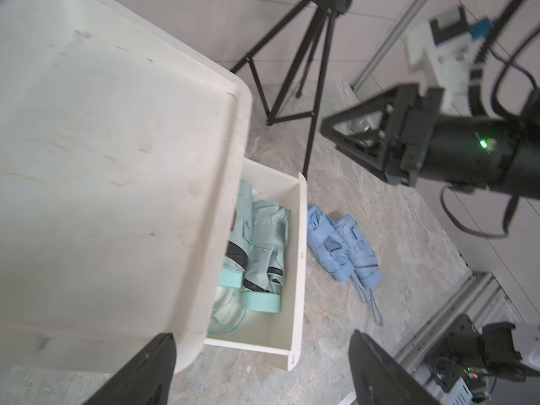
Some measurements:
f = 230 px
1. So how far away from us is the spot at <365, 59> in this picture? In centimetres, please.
It's 80.2 centimetres away.
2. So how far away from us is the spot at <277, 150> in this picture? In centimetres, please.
It's 58.0 centimetres away.
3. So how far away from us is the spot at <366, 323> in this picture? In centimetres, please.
It's 48.0 centimetres away.
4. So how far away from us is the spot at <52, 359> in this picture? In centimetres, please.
It's 11.0 centimetres away.
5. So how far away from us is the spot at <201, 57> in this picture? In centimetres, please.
It's 25.4 centimetres away.
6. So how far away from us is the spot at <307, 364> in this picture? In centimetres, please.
It's 40.0 centimetres away.
